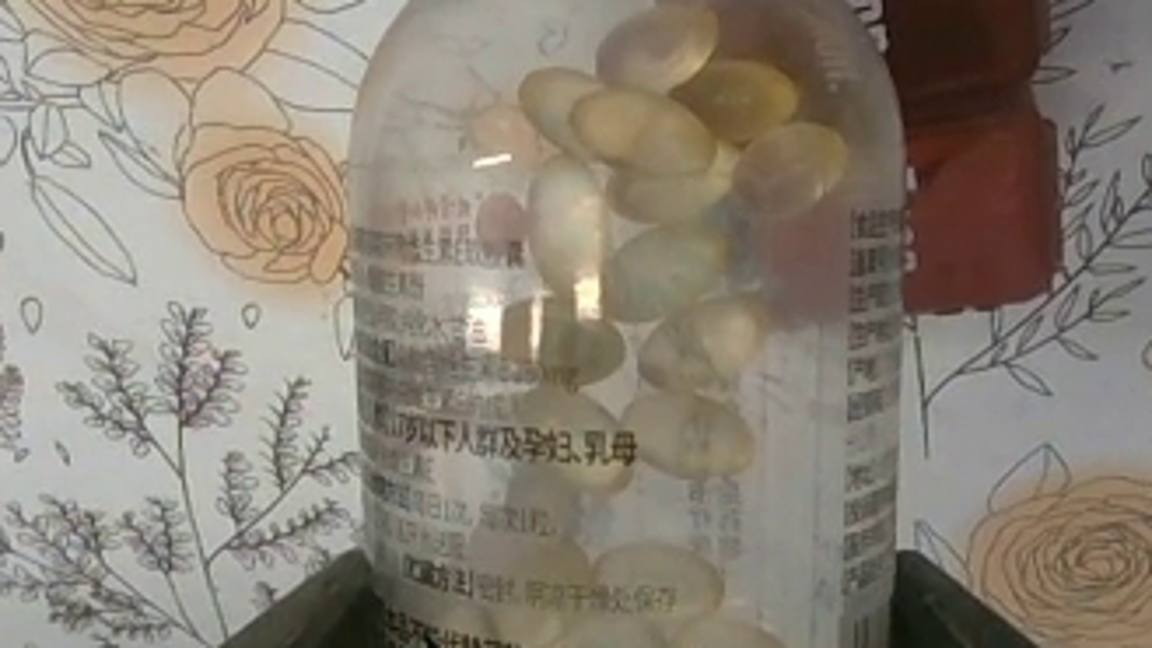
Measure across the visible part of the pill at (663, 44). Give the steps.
Actual size ≈ 1.0 cm
Edges: (605, 79), (714, 16)
Size in pixels = √((714 − 605)² + (79 − 16)²) = 126 px
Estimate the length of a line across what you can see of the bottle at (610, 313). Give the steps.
Actual size ≈ 4.7 cm
Edges: (355, 313), (898, 313)
Size in pixels = 898 − 355 = 543 px
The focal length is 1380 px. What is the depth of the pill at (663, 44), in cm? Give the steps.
Depth = focal length × actual size / size in pixels = 1380 × 1.0 / 126 = 11.0 cm
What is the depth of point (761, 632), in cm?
11.4
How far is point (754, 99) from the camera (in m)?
0.108
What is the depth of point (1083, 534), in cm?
22.0
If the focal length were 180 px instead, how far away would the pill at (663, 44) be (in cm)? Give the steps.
Depth = focal length × actual size / size in pixels = 180 × 1.0 / 126 = 1.4 cm
